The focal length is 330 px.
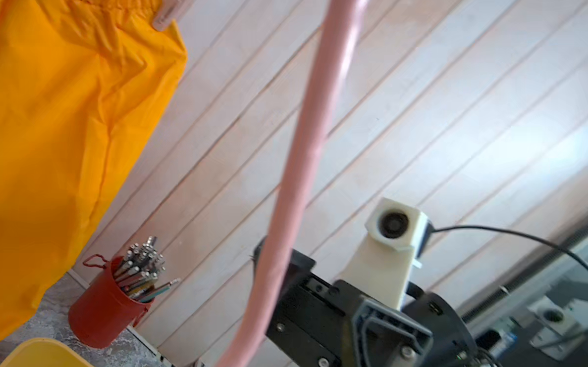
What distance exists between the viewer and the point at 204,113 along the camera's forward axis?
0.598 m

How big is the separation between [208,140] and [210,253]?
0.213 metres

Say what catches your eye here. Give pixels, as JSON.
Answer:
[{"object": "bare pink hanger", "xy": [304, 151]}]

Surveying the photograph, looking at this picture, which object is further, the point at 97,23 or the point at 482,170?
the point at 482,170

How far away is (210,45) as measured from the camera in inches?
22.82

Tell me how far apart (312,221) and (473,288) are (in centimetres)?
33.9

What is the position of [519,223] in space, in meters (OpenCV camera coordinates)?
(0.398, 0.073, 0.722)

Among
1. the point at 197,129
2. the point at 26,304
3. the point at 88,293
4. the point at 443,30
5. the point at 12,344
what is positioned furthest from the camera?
the point at 443,30

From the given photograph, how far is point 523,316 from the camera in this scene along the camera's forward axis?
70.8 centimetres

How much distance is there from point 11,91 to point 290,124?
1.462 ft

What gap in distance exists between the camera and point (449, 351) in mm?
303

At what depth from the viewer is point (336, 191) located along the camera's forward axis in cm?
66.7

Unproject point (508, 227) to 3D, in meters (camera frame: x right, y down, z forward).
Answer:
(0.381, 0.081, 0.721)

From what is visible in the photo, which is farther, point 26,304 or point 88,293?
point 88,293

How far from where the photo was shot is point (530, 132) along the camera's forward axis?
0.694 metres

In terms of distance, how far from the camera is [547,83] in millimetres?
683

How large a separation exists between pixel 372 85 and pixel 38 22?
523 mm

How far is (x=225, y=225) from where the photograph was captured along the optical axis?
64.4 centimetres
